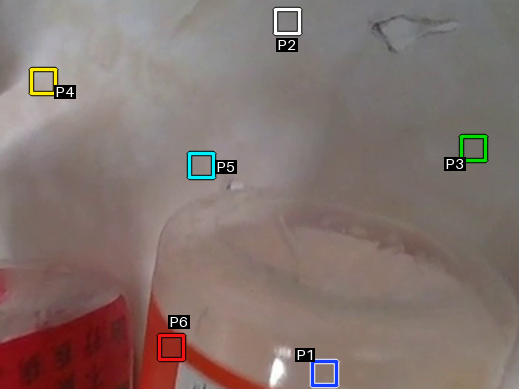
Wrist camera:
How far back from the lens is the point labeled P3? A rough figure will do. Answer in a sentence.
From the lens, the point labeled P3 is about 12 cm away.
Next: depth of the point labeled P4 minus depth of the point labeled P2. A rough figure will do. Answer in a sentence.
With the point labeled P2 set to zero depth, the point labeled P4 sits at 4 cm.
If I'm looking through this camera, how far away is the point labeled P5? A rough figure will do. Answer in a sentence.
Looking through the camera, the point labeled P5 is about 16 cm away.
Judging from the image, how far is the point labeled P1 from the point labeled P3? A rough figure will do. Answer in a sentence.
In the real scene, the point labeled P1 and the point labeled P3 are separated by 6 cm, point to point.
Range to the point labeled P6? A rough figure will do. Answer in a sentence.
The range from the camera to the point labeled P6 is 9 cm.
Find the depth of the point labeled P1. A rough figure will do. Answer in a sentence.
The point labeled P1 lies at roughly 8 cm from the camera.
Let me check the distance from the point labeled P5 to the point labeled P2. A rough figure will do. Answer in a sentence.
Measured in 3D, the distance from the point labeled P5 to the point labeled P2 is 4 cm.
